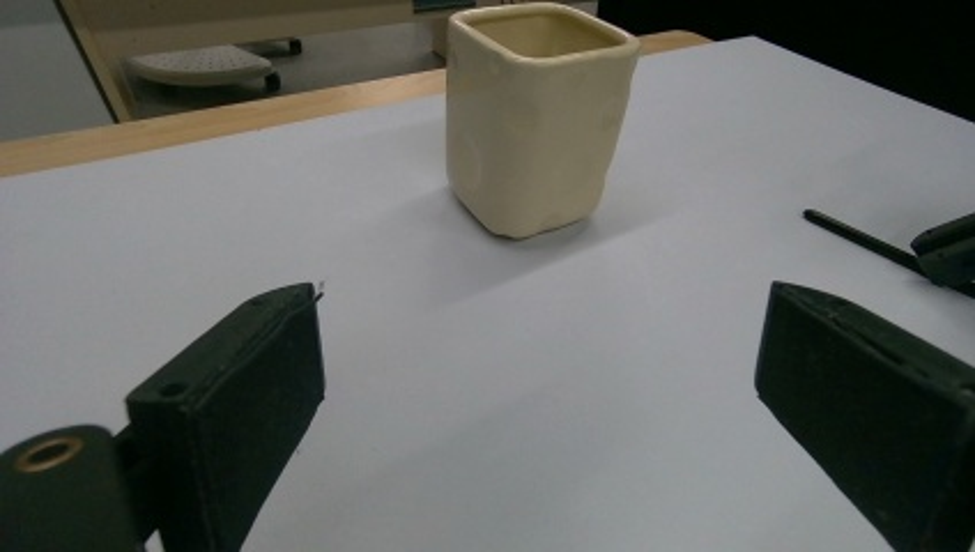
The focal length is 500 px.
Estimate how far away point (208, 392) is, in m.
0.062
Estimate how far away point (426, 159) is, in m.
0.356
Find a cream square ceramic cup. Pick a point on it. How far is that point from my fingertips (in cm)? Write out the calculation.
Where the fingertips would meet: pixel (533, 304), depth ≈ 11.2 cm
Cream square ceramic cup: pixel (539, 60), depth ≈ 21.9 cm
Ahead = object depth - fingertip depth = 21.9 - 11.2 = 10.7 cm
Right of the fingertips ≈ 1.3 cm
Down from the fingertips ≈ -10.1 cm
Total distance = √(ahead² + right² + down²) = √(10.7² + 1.3² + (-10.1)²) = 14.8 cm
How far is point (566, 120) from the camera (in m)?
0.243
